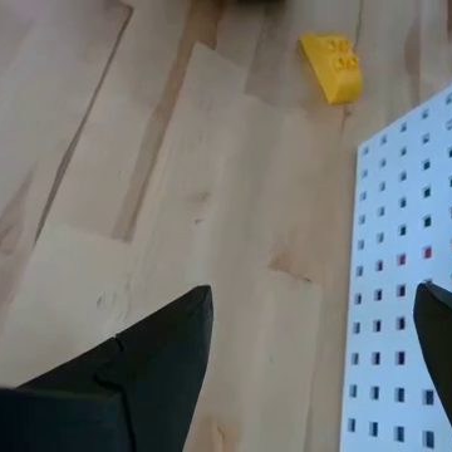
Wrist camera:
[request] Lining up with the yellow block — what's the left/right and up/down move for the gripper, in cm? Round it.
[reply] Right by 3 centimeters, up by 8 centimeters.
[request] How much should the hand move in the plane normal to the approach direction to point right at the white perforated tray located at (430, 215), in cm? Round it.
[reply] Right by 8 centimeters, down by 2 centimeters.
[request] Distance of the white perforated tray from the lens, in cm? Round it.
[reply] ~25 centimeters.
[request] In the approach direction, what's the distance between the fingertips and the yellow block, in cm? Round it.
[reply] ~26 centimeters.
